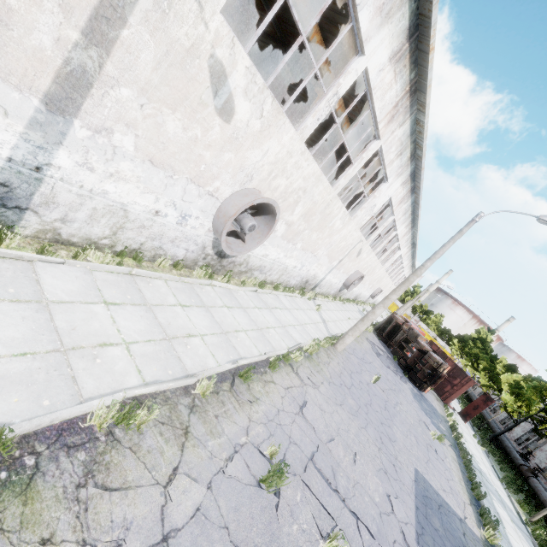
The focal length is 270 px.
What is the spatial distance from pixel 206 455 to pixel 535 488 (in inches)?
958

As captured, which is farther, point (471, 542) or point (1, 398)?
point (471, 542)

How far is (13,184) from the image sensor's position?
15.0 feet

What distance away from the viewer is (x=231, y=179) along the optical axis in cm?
750

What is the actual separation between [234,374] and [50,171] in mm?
5432

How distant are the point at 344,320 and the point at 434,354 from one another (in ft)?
23.5

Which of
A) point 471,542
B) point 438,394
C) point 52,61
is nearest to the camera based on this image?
point 52,61

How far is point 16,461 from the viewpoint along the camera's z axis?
2875mm

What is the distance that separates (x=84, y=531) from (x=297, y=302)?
517 inches

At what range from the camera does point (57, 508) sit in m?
2.82

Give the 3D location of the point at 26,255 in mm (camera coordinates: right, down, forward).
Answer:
(-4339, -323, 4812)

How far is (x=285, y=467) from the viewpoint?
492cm

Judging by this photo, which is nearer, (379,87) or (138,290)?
(138,290)

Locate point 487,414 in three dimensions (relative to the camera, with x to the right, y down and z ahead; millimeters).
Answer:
(23130, 15281, 29547)

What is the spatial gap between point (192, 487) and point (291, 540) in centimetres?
193

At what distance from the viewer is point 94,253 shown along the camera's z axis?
6355mm

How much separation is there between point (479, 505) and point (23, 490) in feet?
50.8

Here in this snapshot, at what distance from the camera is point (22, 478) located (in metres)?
2.81

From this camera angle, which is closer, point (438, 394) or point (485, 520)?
point (485, 520)

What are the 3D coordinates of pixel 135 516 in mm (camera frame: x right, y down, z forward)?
(-1607, 2830, 3184)

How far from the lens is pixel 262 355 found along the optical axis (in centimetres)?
789

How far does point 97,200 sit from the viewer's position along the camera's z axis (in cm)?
562

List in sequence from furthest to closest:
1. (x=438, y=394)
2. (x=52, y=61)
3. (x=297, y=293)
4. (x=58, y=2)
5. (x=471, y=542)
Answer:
(x=438, y=394)
(x=297, y=293)
(x=471, y=542)
(x=52, y=61)
(x=58, y=2)
